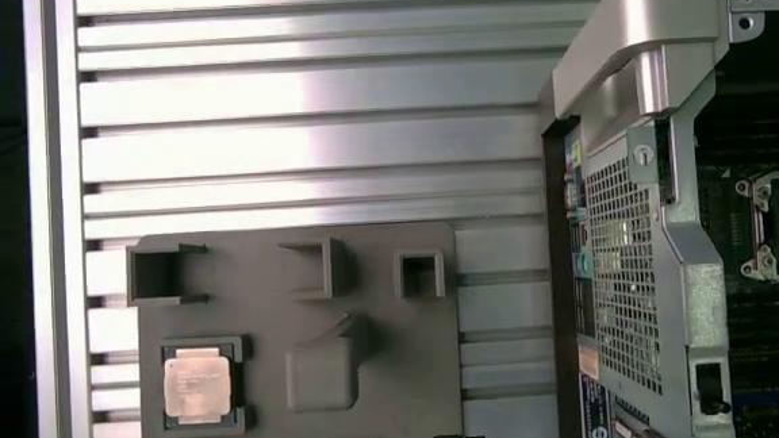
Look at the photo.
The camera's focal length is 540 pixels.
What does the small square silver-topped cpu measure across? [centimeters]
4.3
